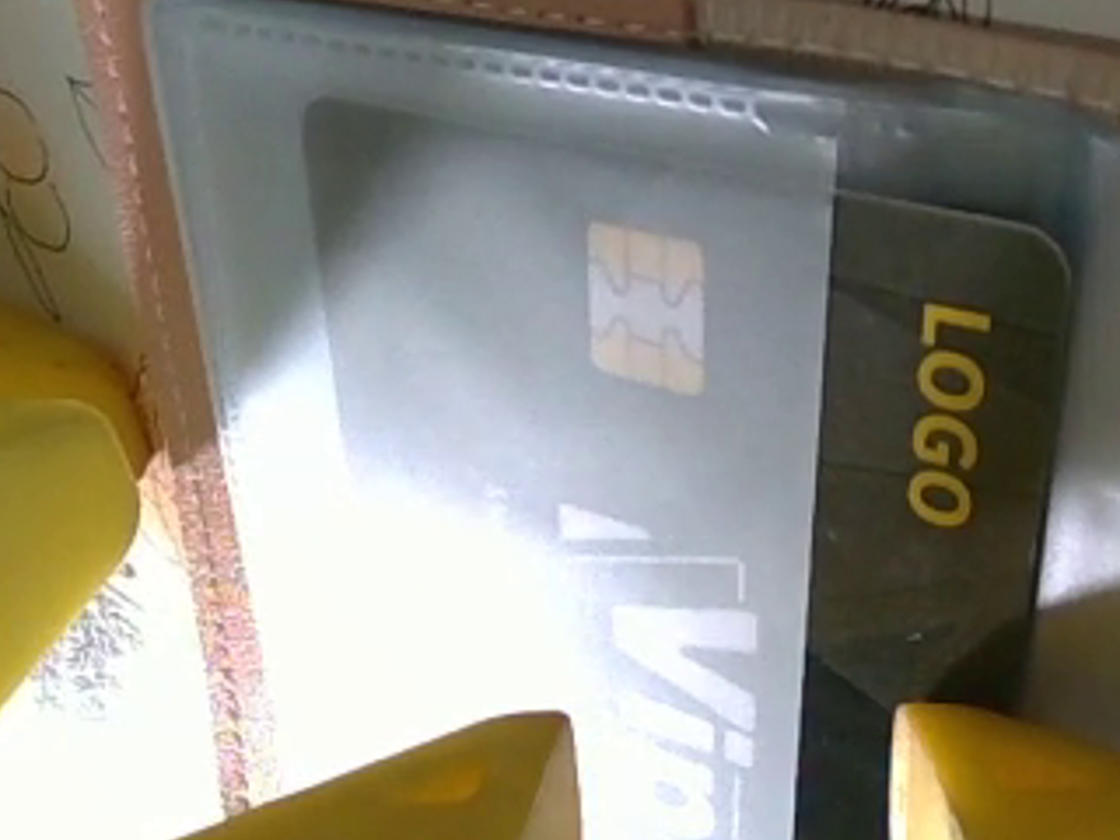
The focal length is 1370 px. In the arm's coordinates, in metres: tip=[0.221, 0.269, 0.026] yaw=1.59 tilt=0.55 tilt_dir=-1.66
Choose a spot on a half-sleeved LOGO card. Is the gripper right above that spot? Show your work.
Half-sleeved LOGO card: at (939, 470)
Where the gripper would land: (802, 696)
Gap right in the image ~ 0.010 m
Gap up in the image ~ 0.022 m
Image right, in the arm's axes = (cos(yaw), sin(yaw)) = (cos(1.59), sin(1.59)) = (-0.019, 1.000)
Image up, in the arm's axes = (-sin(yaw), cos(yaw)) = (-1.000, -0.019)
Move = gap right * image right + gap up * image up = 0.010 * (-0.019, 1.000) + 0.022 * (-1.000, -0.019) = (-0.022, 0.010) m
Goal = tip + move = (0.221, 0.269) + (-0.022, 0.010) = (0.199, 0.279) m
Length of the move = sqrt((-0.022)**2 + 0.010**2) = 0.024 m
Lined up (within 0.02 m)? 0.024 >= 0.02, so no
